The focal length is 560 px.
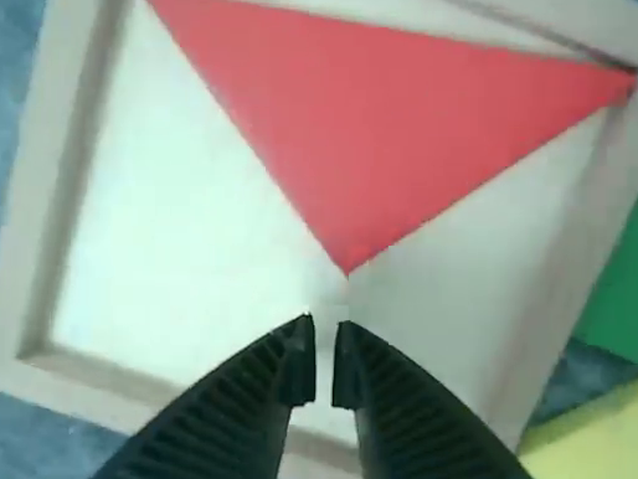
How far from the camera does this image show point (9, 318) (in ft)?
0.437

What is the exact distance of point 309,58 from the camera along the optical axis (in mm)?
117

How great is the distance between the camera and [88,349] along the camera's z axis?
14.1 cm

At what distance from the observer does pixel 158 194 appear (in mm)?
129

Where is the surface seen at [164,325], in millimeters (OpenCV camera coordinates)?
(-37, 21, 138)

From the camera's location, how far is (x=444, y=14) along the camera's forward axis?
11.5 cm

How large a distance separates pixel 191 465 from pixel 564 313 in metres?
0.086

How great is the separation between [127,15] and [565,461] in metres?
0.145

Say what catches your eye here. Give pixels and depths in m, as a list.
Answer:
- red triangle [374,122]: 0.119 m
- square wooden tray [45,196]: 0.126 m

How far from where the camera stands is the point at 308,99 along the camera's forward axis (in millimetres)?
119

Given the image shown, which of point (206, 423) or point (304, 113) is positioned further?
point (304, 113)

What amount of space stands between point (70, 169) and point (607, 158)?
0.115 meters

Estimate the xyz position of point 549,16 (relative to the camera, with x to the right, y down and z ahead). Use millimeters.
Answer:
(46, -44, 111)

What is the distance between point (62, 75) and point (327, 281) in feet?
0.233

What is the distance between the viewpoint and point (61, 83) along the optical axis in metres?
0.120

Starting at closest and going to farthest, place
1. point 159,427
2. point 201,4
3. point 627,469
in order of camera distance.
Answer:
1. point 159,427
2. point 201,4
3. point 627,469

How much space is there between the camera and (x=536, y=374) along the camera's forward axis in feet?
0.421

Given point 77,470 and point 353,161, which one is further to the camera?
point 77,470
